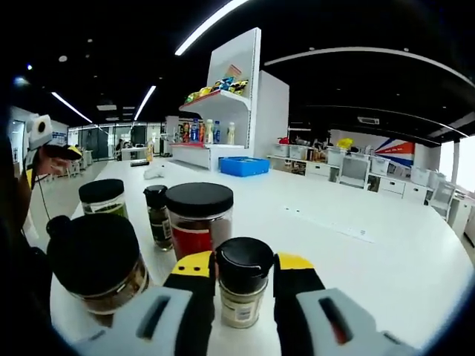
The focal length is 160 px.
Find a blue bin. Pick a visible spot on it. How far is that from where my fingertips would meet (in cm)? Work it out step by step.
Where the fingertips would meet: at (258, 242), depth ≈ 12.8 cm
Blue bin: at (234, 166), depth ≈ 87.8 cm
Ahead = object depth - fingertip depth = 87.8 - 12.8 = 75.0 cm
Right of the fingertips ≈ -6.8 cm
Down from the fingertips ≈ -12.3 cm
Total distance = √(ahead² + right² + down²) = √(75.0² + (-6.8)² + (-12.3)²) = 76.3 cm
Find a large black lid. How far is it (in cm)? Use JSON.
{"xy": [188, 199], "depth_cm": 15.6}
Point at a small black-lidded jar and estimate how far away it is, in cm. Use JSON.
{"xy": [154, 193], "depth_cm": 20.7}
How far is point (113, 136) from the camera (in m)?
4.675
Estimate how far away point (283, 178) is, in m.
0.904
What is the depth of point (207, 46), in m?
2.067
